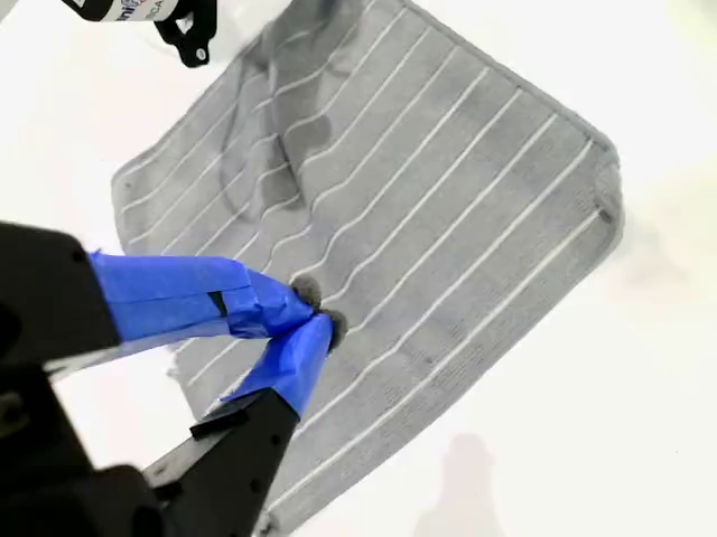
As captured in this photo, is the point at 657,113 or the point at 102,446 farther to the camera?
the point at 102,446

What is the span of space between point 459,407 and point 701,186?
0.485ft

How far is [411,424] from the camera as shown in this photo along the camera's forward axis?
0.254 metres

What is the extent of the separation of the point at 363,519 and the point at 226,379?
0.110m

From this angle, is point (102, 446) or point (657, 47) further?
point (102, 446)

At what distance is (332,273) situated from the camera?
0.941ft

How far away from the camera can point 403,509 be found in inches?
10.08

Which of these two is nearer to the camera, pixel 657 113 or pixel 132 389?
pixel 657 113

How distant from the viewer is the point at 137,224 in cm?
35.6

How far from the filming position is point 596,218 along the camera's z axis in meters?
0.236

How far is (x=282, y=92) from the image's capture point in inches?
12.26

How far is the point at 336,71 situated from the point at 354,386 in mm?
184

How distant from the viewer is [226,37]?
34.6 centimetres

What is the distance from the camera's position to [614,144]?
23.6 cm

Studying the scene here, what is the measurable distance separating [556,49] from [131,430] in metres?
0.334

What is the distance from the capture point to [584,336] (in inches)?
9.26

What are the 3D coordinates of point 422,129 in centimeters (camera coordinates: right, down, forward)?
(3.3, -7.7, 28.0)

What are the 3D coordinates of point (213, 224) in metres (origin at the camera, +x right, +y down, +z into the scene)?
(-0.096, -0.028, 0.326)

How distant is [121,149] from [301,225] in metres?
0.176

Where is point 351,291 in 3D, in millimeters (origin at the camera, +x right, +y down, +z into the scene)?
(-6, 13, 280)

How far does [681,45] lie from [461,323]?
162mm
